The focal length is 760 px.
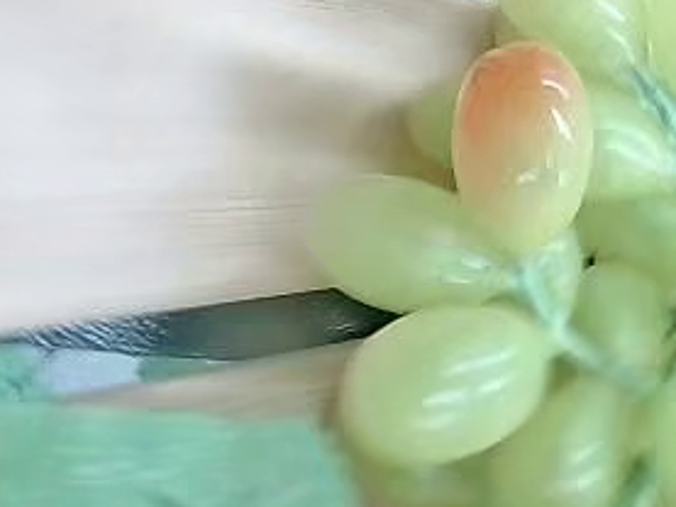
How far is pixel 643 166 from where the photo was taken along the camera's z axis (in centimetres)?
13.9

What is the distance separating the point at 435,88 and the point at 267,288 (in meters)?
0.059

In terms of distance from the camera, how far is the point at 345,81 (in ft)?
0.528

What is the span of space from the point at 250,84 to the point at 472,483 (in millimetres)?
87

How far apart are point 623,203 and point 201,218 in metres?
0.081

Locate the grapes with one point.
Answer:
(616, 349)

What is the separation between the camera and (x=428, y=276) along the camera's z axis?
5.22 inches

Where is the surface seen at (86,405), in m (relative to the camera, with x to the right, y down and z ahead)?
(-0.042, 0.025, 0.140)

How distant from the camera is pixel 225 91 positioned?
152mm

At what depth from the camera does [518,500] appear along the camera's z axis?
13.9cm

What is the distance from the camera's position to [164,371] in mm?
145

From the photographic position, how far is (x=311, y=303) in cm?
15.6

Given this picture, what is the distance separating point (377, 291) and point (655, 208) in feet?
0.186

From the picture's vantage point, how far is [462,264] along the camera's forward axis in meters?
0.132

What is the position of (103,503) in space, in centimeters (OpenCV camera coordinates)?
(-3.7, 4.0, 13.5)
